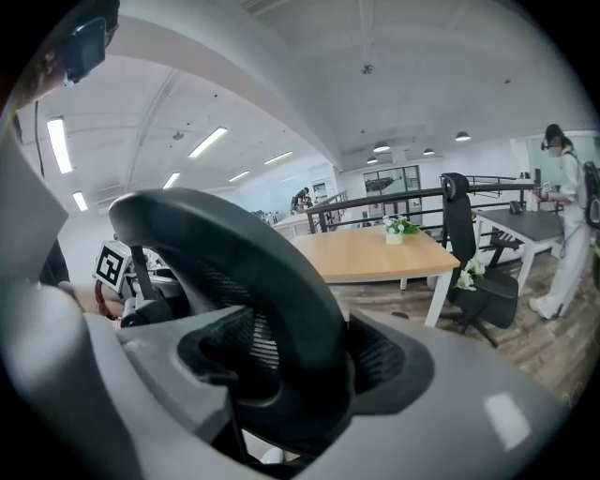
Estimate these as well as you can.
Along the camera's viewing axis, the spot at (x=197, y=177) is 4.70 m out.
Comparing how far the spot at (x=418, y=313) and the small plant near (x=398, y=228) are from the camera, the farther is the spot at (x=418, y=313).
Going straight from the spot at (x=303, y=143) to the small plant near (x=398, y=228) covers 5.74 m.
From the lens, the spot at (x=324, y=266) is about 0.82 m away.
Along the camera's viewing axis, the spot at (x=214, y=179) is 5.36 m out.
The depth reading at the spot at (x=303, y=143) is 5.05 m.
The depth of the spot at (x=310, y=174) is 5.55 m.
